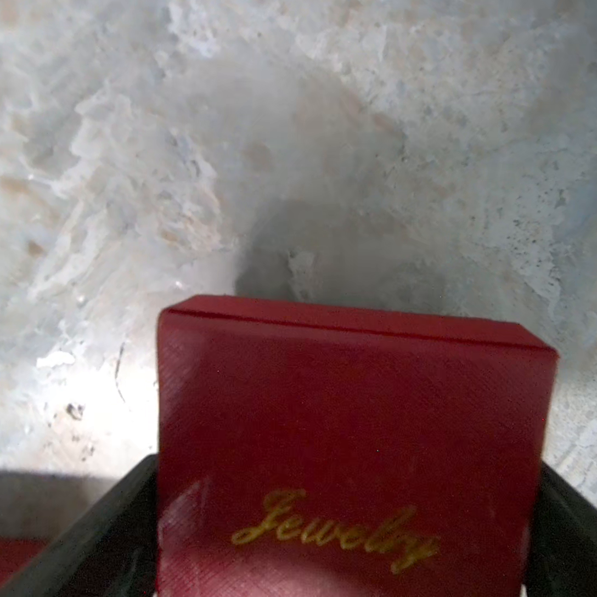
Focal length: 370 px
<question>how much sideways and how much vertical for the gripper to target the red jewelry box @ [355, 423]</question>
<answer>0.4cm to the right / 2.7cm up.</answer>
